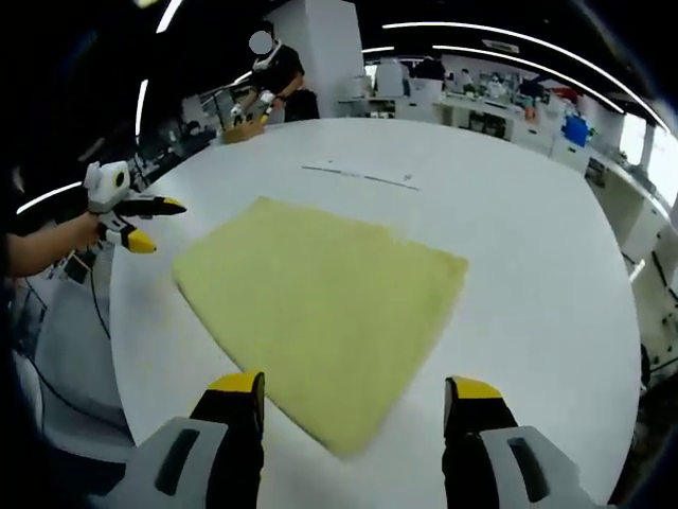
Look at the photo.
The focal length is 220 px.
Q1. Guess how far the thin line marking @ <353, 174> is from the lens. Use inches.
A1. ~15.9 inches.

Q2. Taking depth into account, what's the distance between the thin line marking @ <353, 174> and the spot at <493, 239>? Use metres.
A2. ~0.280 metres.

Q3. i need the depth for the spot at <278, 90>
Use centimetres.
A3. ~103.5 centimetres.

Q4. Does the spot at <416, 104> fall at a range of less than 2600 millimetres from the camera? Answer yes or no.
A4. Yes.

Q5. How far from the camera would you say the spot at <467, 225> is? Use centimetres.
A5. ~26.1 centimetres.

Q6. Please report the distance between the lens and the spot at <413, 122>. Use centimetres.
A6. ~73.0 centimetres.

